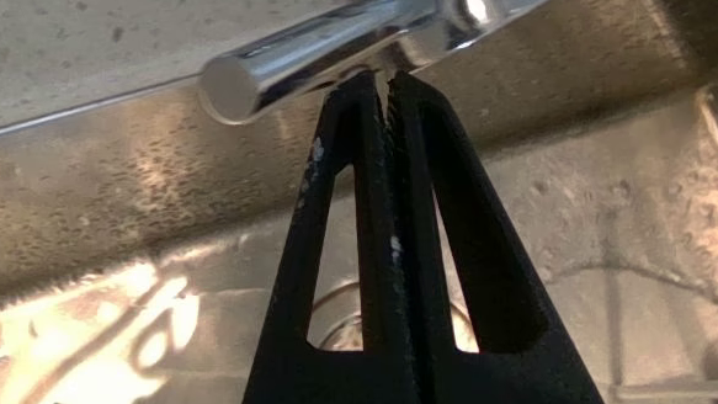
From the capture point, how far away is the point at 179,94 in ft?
0.868

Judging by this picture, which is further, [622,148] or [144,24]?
[622,148]

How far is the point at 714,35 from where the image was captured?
1.327ft

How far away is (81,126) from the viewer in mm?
264

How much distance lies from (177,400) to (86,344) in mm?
59

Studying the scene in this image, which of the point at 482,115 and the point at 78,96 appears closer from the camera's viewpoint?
the point at 78,96

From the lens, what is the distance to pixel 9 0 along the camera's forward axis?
25.1 cm

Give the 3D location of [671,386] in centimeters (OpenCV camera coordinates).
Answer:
(17.5, 10.3, 46.9)

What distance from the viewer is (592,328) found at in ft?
1.546

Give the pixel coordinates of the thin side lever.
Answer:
[315, 49]

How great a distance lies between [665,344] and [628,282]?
39mm

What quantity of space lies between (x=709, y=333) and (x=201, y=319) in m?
0.291

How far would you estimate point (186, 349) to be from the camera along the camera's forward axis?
0.444 metres

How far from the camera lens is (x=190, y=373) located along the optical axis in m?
0.442

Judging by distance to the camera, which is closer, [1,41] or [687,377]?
[1,41]

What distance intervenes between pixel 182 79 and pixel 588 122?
0.981 feet

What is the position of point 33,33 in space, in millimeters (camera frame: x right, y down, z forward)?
(-106, -55, 252)

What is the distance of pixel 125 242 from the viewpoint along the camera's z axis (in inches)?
16.53
